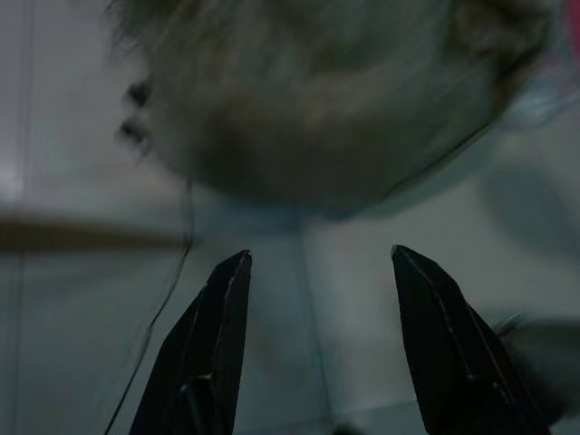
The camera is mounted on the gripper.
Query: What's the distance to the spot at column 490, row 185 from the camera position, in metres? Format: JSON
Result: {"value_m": 0.838}
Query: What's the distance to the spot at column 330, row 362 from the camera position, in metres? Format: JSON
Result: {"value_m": 0.710}
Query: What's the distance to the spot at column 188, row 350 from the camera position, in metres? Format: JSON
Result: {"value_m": 0.074}
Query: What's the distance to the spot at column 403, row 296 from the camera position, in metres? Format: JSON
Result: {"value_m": 0.107}
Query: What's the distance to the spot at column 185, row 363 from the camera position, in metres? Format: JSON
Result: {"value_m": 0.071}
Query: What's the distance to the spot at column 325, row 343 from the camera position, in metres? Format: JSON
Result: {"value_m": 0.724}
